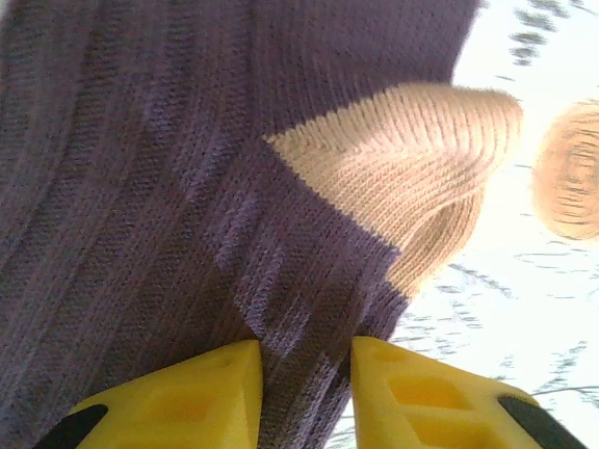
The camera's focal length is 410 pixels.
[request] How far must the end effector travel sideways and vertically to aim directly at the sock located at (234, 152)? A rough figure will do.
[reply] Jog 1cm to the left and 5cm up.
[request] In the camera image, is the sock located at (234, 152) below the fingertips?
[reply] No.
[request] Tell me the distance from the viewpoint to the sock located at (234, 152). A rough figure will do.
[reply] 8cm.
